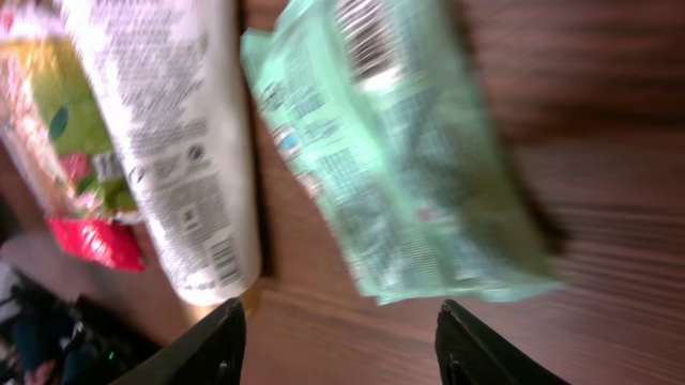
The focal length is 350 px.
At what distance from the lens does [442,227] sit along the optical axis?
0.409ft

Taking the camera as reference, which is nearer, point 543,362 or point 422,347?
point 543,362

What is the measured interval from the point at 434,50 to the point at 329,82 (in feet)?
0.110

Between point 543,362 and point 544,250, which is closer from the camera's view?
point 544,250

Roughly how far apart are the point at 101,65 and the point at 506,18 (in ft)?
0.455

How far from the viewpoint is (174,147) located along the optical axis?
14.6cm

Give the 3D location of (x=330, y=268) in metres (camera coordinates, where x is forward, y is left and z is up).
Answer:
(0.194, 0.005, -0.044)

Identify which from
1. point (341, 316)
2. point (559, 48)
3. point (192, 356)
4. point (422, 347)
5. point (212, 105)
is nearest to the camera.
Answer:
point (192, 356)

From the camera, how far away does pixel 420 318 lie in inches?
6.91

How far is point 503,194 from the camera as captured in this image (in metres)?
0.120

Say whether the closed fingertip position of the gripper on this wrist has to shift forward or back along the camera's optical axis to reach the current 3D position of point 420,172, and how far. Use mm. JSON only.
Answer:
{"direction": "forward", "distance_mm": 23}

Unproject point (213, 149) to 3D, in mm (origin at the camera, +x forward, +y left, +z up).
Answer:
(158, 57, 19)

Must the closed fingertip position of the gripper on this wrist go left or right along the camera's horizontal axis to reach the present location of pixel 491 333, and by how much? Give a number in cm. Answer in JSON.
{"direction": "right", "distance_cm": 3.2}

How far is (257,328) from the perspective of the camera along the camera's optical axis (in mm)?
274

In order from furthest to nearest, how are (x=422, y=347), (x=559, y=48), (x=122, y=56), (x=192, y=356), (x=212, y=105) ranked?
(x=422, y=347) > (x=212, y=105) > (x=122, y=56) > (x=559, y=48) > (x=192, y=356)

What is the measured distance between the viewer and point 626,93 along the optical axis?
0.095 meters

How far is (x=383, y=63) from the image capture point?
0.342 feet

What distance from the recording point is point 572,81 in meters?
0.100

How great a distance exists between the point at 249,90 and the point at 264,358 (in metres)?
0.229

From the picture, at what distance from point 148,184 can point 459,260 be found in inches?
5.07

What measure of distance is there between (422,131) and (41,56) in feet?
0.632

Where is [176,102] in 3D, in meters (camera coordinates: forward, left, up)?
(0.138, 0.065, 0.036)

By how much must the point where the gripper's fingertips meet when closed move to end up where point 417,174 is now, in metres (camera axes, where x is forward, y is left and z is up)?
(0.023, -0.027, 0.040)

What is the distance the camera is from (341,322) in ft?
0.694

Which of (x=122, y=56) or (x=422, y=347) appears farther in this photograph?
(x=422, y=347)

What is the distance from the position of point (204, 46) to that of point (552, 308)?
0.171 m

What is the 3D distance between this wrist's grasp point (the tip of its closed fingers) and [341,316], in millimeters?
120
